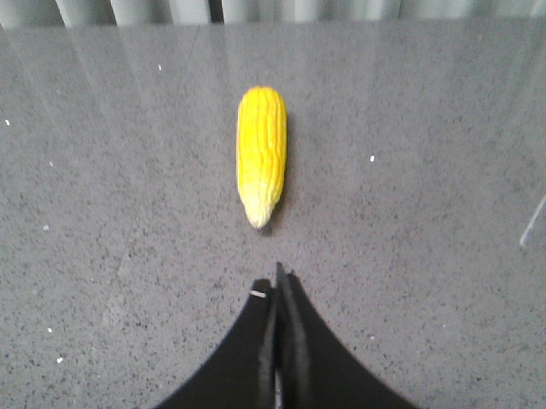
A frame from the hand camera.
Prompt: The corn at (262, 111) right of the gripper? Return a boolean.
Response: false

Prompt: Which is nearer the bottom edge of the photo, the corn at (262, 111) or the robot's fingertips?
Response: the robot's fingertips

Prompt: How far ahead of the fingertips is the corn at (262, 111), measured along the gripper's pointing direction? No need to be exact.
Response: 32 cm

